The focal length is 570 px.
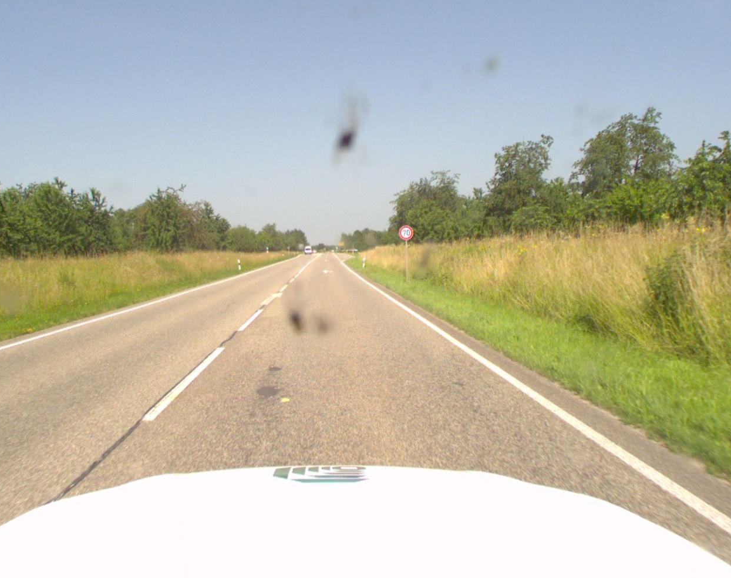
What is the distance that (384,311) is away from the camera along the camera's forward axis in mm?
14743

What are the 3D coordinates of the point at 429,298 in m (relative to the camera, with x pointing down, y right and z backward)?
(0.24, 1.74, -16.67)

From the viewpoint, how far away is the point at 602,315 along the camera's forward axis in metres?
8.72

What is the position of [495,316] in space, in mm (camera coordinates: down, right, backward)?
(534, 2597, -12124)

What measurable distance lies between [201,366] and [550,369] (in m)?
4.54

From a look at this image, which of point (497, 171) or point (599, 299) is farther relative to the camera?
point (497, 171)

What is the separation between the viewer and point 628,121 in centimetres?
5196

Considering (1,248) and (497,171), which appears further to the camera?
(497,171)

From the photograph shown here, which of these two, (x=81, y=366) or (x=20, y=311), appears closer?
(x=81, y=366)

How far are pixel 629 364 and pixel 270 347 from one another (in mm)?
5132

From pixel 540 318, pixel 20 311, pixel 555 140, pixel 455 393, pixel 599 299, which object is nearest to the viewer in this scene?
pixel 455 393

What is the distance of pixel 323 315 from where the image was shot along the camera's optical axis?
1391cm

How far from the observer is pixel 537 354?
315 inches

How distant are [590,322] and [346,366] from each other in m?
4.93

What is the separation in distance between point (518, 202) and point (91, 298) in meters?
40.7

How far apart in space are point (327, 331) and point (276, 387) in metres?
4.51

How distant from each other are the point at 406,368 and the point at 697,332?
12.2 ft

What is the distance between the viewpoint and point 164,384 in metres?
6.69

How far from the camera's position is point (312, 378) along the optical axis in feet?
23.2

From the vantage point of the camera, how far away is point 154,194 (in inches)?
2415

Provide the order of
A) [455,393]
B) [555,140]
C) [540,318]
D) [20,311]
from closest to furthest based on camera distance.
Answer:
[455,393] < [540,318] < [20,311] < [555,140]

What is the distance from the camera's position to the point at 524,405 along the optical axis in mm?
5850

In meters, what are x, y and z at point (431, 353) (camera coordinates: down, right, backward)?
(0.93, 0.93, -8.76)
